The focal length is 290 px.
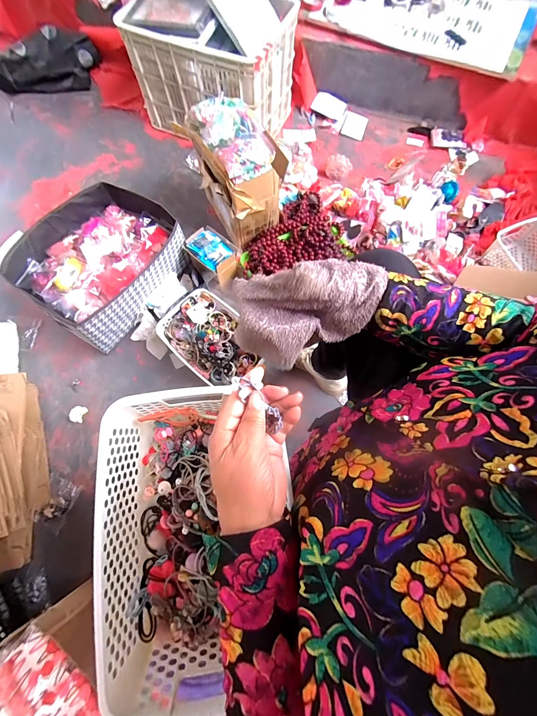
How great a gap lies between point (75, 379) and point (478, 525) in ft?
3.221

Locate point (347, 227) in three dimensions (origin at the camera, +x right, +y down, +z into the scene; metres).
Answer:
(0.262, -0.431, 0.979)

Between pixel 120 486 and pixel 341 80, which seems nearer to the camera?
pixel 120 486

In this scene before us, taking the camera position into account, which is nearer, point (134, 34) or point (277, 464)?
point (277, 464)

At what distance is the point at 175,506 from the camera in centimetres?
34.4

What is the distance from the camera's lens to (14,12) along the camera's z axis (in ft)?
4.438

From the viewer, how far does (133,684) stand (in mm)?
270

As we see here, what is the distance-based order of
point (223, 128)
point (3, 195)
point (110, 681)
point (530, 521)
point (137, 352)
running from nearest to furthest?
point (530, 521), point (110, 681), point (223, 128), point (137, 352), point (3, 195)

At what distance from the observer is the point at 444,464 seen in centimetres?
18.8

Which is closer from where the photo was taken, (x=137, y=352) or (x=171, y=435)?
(x=171, y=435)

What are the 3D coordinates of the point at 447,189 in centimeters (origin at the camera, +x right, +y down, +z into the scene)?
(61.3, -57.5, 101.9)

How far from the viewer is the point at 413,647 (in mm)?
139

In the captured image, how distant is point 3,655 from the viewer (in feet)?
1.522

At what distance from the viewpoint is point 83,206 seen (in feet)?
2.957

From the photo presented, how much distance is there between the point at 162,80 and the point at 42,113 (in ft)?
2.056

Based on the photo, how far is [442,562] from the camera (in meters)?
0.156

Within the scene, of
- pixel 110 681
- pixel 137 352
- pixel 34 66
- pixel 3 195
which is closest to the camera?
pixel 110 681

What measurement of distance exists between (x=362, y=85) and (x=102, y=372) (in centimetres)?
142.5

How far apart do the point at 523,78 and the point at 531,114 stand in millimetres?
120

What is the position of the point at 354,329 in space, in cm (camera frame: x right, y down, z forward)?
(10.5, -3.4, 35.7)

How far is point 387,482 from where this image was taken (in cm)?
21.3

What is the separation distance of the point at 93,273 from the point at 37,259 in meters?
0.195

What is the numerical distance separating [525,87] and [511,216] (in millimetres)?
455
